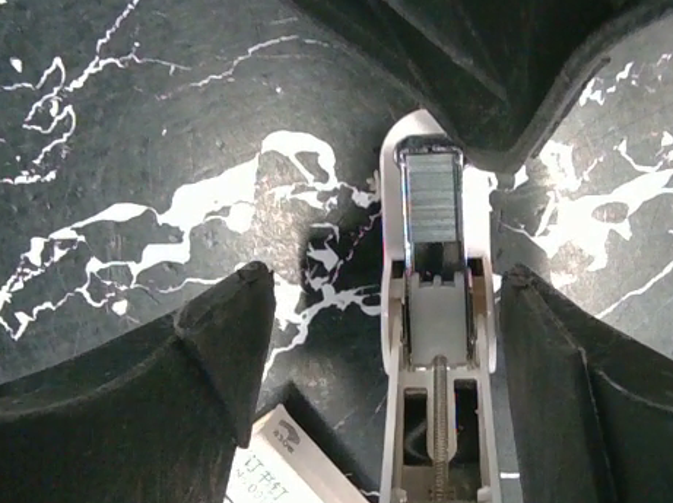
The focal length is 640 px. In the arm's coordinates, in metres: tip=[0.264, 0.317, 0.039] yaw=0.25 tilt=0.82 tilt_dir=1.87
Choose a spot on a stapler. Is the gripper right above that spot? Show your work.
Stapler: at (438, 341)
Going straight down, the gripper lands at: (385, 270)
Offset right in the picture ≈ 0.014 m
Offset up in the picture ≈ -0.016 m
Picture right, in the arm's axes = (cos(yaw), sin(yaw)) = (cos(0.25), sin(0.25)) = (0.969, 0.247)
Picture up, in the arm's axes = (-sin(yaw), cos(yaw)) = (-0.247, 0.969)
Move = offset right · picture right + offset up · picture up = 0.014 · (0.969, 0.247) + (-0.016) · (-0.247, 0.969) = (0.018, -0.012) m
Target = tip + move = (0.264, 0.317) + (0.018, -0.012) = (0.282, 0.305) m
Distance to move = √(0.018² + (-0.012)²) = 0.022 m
Lined up (within 0.02 m)? 0.022 ≥ 0.02, so no
